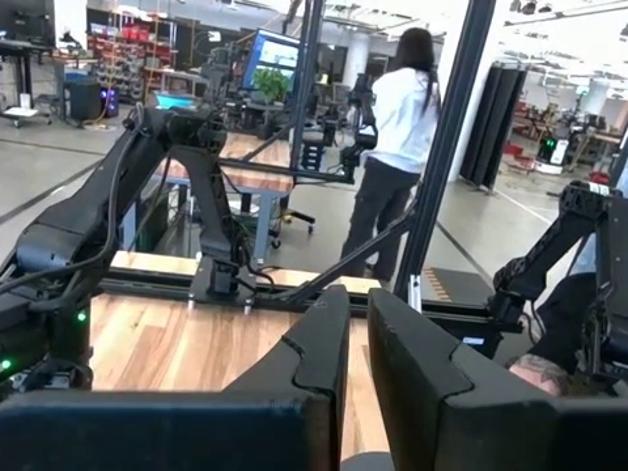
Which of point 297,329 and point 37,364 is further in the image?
point 37,364

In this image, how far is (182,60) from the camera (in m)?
4.84

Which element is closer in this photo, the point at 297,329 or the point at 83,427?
the point at 83,427

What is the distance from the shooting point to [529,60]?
4625 millimetres

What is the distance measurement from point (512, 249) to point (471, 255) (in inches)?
22.31

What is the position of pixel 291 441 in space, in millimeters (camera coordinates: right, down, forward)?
(-2, 17, 35)

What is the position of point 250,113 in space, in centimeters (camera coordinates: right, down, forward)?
(-37.6, -72.9, 253.1)

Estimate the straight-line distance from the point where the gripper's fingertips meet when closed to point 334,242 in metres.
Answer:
3.23

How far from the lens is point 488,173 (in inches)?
189.86

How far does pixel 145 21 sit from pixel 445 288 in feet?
14.21

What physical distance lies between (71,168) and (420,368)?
464.8cm

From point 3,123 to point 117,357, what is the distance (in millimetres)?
5455

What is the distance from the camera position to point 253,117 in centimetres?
252.7

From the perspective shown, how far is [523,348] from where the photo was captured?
908mm

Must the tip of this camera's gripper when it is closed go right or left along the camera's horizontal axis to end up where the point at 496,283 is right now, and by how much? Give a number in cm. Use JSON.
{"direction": "right", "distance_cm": 39.2}

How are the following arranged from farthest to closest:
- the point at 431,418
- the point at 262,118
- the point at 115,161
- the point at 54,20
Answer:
the point at 54,20, the point at 262,118, the point at 115,161, the point at 431,418

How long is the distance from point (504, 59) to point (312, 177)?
12.819ft

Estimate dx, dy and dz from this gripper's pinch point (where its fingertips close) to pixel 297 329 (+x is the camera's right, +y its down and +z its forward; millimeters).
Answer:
(-14, -2, -28)

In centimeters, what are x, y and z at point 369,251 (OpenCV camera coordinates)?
(10.6, 3.1, 80.6)

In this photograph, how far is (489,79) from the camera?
15.298ft

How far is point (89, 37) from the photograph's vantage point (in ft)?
15.90

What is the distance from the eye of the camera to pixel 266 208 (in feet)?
6.03

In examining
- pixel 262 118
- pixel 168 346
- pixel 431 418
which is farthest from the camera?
pixel 262 118

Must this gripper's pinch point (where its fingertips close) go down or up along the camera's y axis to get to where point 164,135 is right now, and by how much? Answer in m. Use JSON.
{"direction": "up", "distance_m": 0.137}

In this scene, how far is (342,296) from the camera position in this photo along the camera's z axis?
0.10 meters

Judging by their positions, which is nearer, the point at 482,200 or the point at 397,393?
the point at 397,393

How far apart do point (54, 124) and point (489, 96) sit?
5.15 metres
